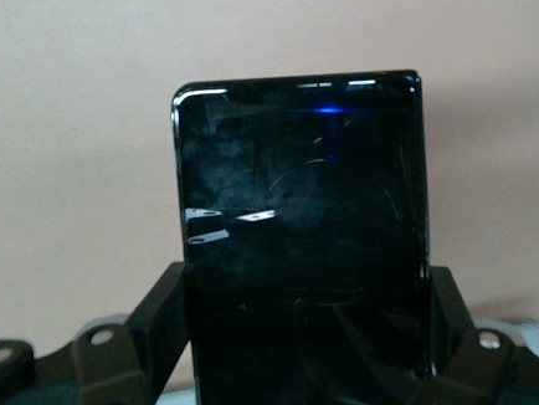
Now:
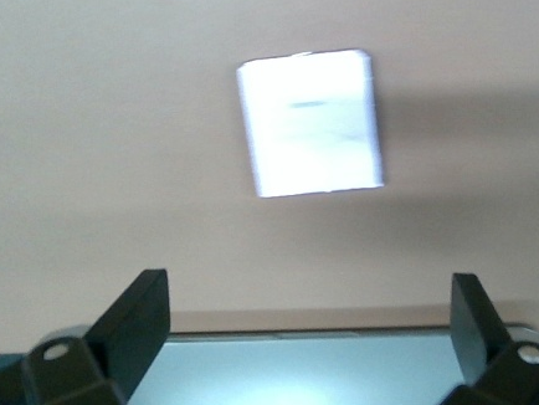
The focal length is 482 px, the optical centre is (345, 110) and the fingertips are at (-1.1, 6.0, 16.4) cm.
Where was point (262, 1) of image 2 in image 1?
[229, 48]
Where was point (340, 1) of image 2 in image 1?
[305, 37]
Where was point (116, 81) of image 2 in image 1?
[96, 144]
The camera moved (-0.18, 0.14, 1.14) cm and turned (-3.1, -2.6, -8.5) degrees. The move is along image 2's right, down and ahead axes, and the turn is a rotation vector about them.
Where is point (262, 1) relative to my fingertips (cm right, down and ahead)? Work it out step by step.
Same point in image 1: (229, 48)
Lens distortion: small
With the camera's turn undone = (229, 48) rotated by (3.1, 2.6, 8.5) degrees = (263, 7)
Disparity in y = 7 - 1 = 6 px, too small to triangulate
Depth ≈ 28.9 cm
Right of the camera = (x - centre x) × depth / focal length = (262 - 345) × 28.9 / 482 = -5.0 cm
Down from the camera = (y - centre y) × depth / focal length = (1 - 110) × 28.9 / 482 = -6.5 cm
Offset = (right, down, depth) - fingertips = (-5.0, -6.5, 28.9) - (-1.1, 6.0, 16.4) = (-3.9, -12.5, 12.5) cm
Would closing now pinch that exact spot? no
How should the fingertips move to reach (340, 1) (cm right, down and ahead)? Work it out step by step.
Same point in image 1: (305, 37)
Lens distortion: small
With the camera's turn undone = (305, 37) rotated by (3.1, 2.6, 8.5) degrees = (340, 7)
Disparity in y = 7 - 1 = 6 px, too small to triangulate
Depth ≈ 28.9 cm
Right of the camera = (x - centre x) × depth / focal length = (340 - 345) × 28.9 / 482 = -0.3 cm
Down from the camera = (y - centre y) × depth / focal length = (1 - 110) × 28.9 / 482 = -6.5 cm
Offset = (right, down, depth) - fingertips = (-0.3, -6.5, 28.9) - (-1.1, 6.0, 16.4) = (0.8, -12.5, 12.5) cm
Would closing now pinch that exact spot? no
